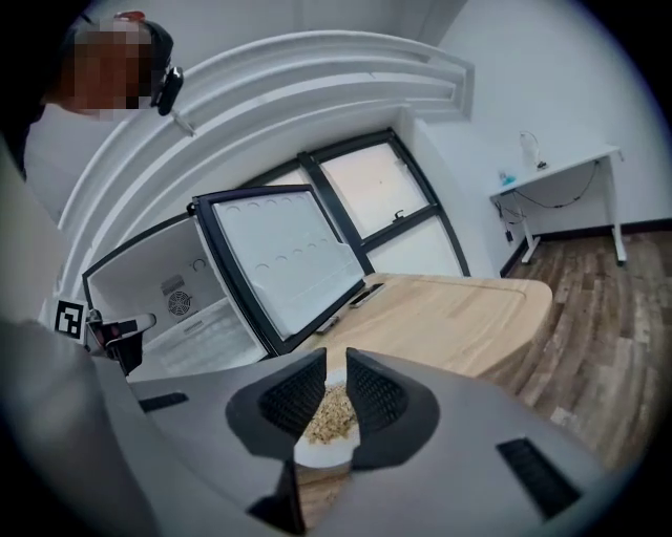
1. Of the two, point (258,211) and point (200,255), which is closest to the camera?
point (258,211)
2. Figure out whether point (200,171) or point (411,219) is nearer the camera.
point (200,171)
3. What's the spatial distance between point (411,219) and point (200,255)? Answer in mm.
around 1420 mm
4. In three-dimensional space, how far apart are point (350,302) and point (297,407)? Answer in mm.
around 480 mm
5. Is point (400,272) more remote from the camera than point (297,407)? (Y/N)
Y
